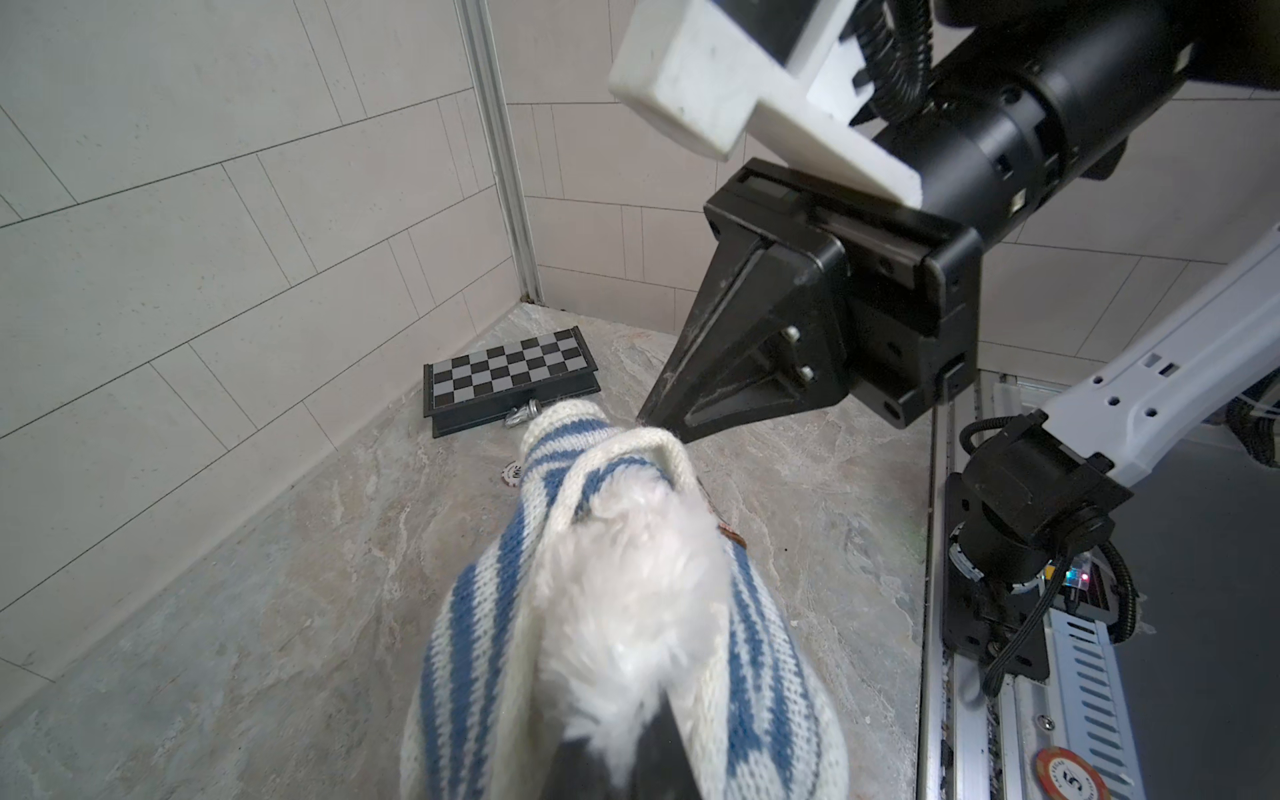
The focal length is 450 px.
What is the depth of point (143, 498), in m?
0.48
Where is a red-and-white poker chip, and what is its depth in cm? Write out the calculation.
Position in the image: (1064, 771)
Edge pixels: (1037, 773), (1098, 773)
Size in the image = 1098 - 1037 = 61 px
Real size ≈ 4.2 cm
Depth = focal length × real size / size in the image = 450 × 4.2 / 61 = 31.0 cm
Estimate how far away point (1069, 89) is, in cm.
13.5
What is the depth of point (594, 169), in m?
0.73
